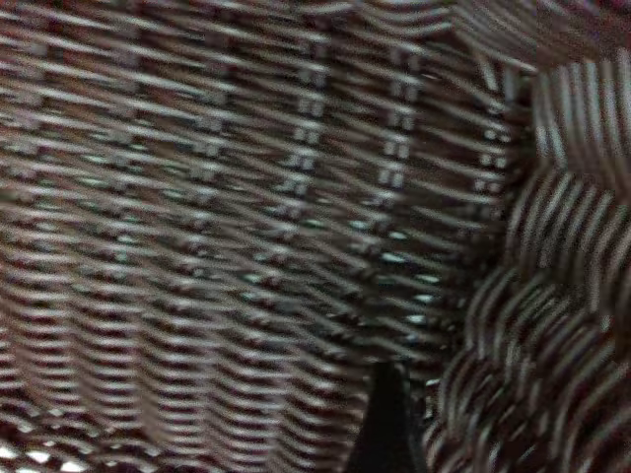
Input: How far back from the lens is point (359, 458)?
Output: Approximately 0.091m.
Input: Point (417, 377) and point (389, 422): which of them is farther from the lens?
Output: Point (417, 377).
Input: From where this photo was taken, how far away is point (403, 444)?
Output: Approximately 0.093m.
